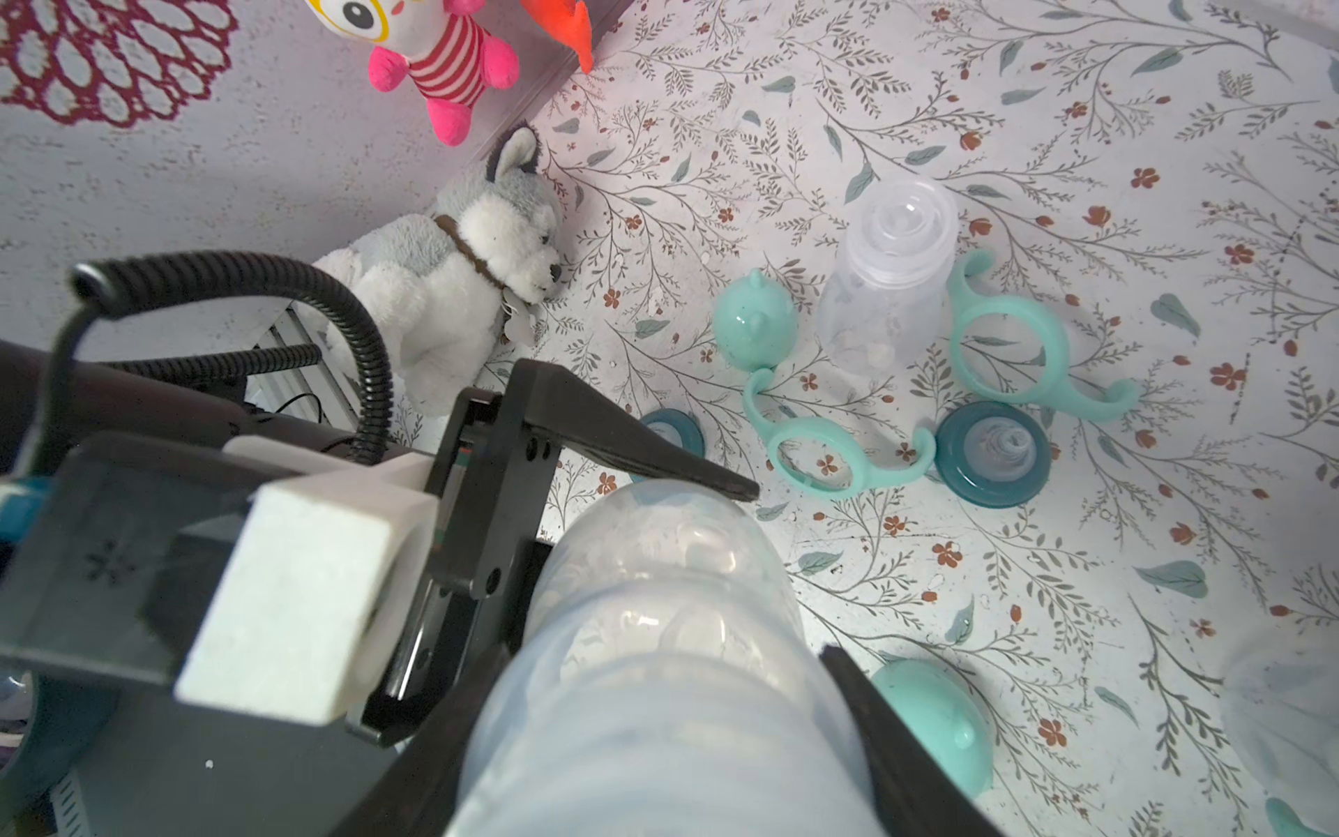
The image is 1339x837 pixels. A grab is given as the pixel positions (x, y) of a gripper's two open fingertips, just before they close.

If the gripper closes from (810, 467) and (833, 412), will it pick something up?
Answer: Yes

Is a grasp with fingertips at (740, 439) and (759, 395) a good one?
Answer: No

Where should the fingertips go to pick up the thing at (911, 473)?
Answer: [[813, 466], [833, 416]]

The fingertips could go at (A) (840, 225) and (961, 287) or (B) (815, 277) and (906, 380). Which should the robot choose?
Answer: A

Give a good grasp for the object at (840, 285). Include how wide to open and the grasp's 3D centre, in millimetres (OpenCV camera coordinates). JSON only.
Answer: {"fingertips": [[819, 250], [971, 280]], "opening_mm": 80, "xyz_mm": [127, -76, 261]}

